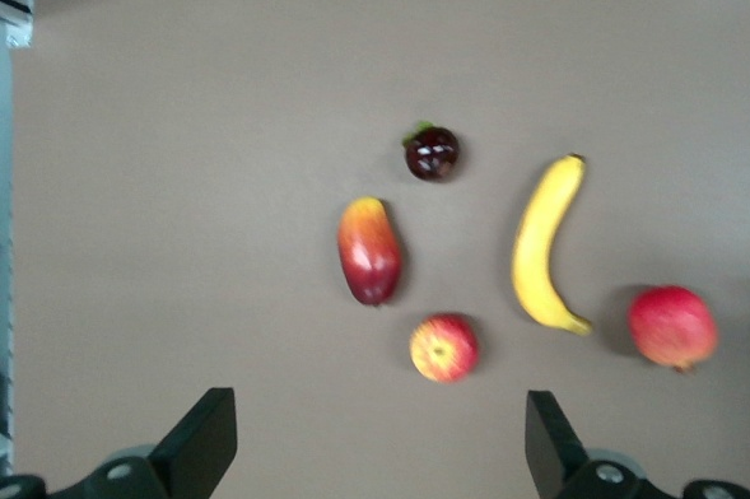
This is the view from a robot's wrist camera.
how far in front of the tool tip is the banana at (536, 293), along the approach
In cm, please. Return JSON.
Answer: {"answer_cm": 35}
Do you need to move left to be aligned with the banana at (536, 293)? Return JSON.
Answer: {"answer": false}
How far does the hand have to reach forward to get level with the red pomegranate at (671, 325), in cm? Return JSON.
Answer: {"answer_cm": 29}
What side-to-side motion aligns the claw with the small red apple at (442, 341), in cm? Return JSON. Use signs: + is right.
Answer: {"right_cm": 4}
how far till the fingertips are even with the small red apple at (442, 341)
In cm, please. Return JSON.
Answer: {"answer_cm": 34}
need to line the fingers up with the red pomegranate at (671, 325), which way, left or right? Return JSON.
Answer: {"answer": "right"}
